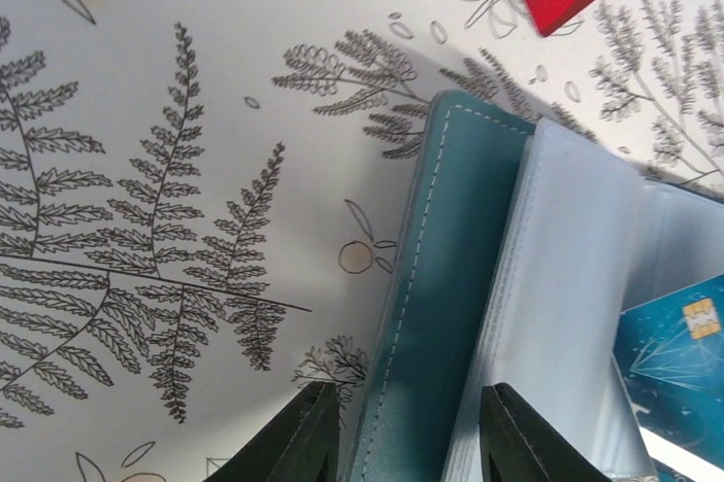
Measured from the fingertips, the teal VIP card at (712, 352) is 10 centimetres away.
